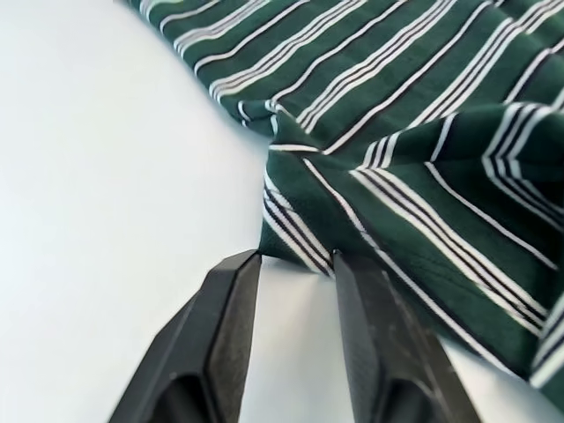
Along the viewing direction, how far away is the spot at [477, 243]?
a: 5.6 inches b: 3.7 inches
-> b
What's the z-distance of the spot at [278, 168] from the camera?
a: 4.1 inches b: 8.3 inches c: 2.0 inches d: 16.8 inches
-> a
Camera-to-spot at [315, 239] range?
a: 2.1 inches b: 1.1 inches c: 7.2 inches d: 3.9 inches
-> d
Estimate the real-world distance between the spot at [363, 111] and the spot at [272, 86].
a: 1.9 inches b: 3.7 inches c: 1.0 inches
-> a
